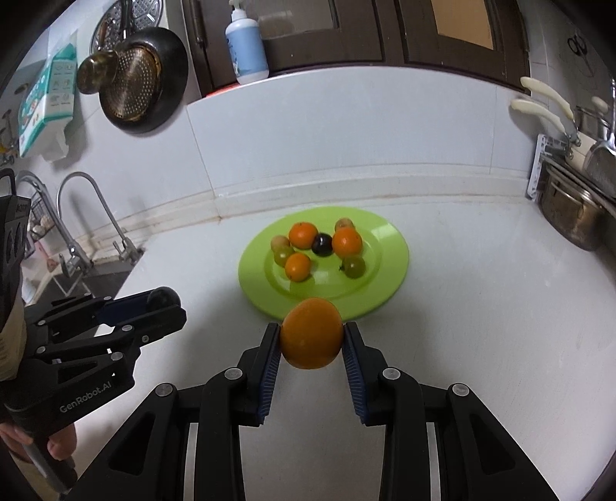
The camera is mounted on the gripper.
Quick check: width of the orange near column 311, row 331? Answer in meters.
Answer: About 0.029 meters
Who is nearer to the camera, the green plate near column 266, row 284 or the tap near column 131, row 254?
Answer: The green plate
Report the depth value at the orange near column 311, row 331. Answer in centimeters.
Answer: About 10.1 centimeters
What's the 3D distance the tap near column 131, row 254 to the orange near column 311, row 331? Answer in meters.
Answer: About 0.517 meters
